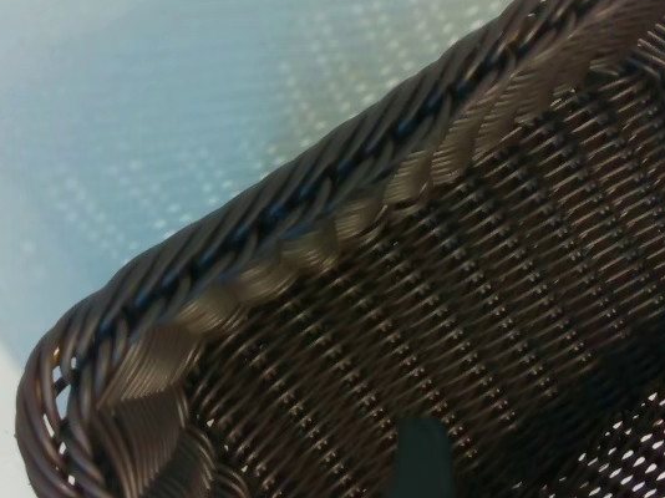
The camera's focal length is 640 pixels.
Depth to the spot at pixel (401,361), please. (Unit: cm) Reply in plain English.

That's 27.9 cm.

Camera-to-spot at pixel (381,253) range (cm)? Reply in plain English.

The camera is 27.3 cm from the spot at pixel (381,253).

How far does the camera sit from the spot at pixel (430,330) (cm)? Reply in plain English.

Close to 28.2 cm.

